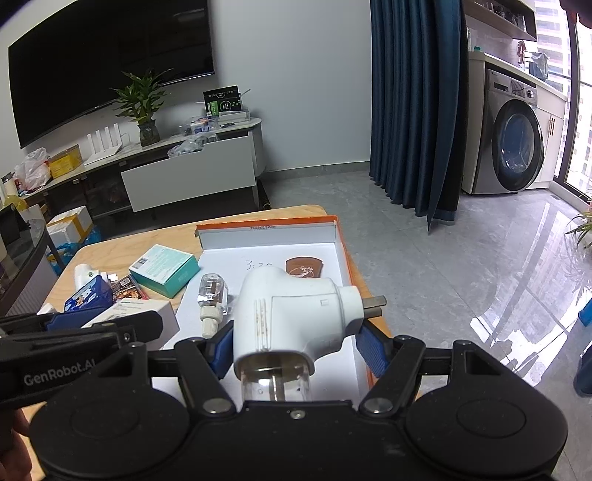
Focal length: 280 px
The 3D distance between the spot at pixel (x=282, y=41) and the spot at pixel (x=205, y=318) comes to 1.560 m.
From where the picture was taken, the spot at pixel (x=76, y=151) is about 1.134 m away.
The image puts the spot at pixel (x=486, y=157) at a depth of 1.313 m.
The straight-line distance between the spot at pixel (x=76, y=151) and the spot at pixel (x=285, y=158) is 1.343 m.
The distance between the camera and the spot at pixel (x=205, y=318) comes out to 0.305 m.
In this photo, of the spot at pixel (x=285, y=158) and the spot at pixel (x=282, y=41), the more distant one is the spot at pixel (x=285, y=158).
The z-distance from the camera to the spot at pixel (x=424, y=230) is 1.198 m.
